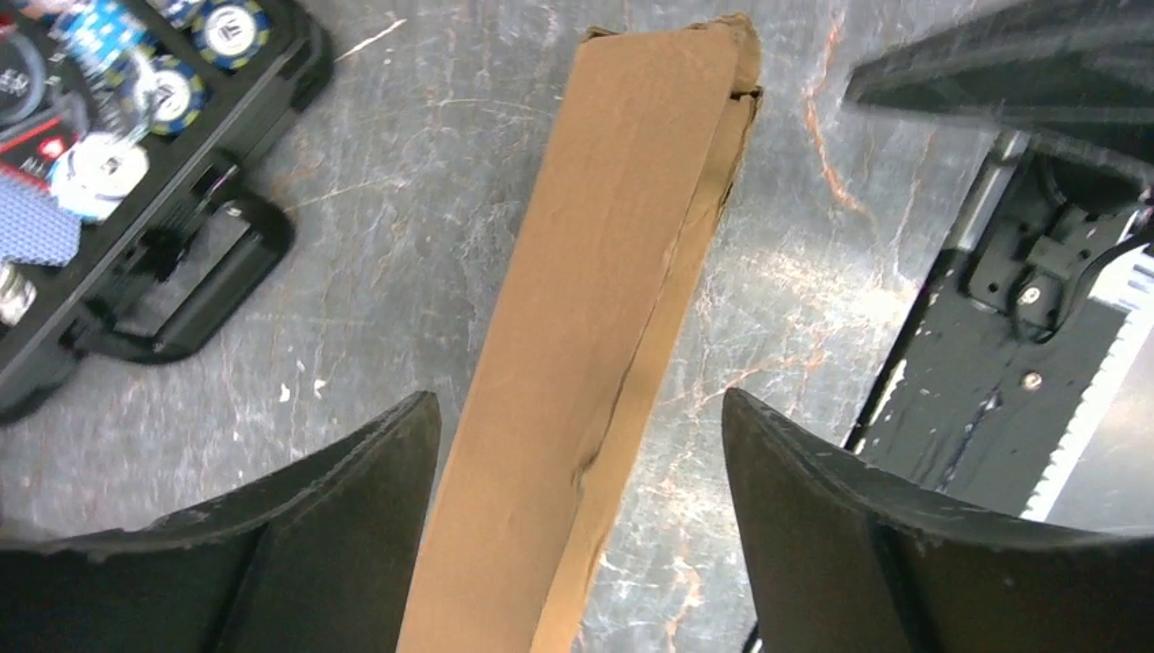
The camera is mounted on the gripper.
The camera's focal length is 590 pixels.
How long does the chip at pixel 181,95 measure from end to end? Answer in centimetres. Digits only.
3.9

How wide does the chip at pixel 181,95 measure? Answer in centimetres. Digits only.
2.7

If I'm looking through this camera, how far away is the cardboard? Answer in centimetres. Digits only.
16.7

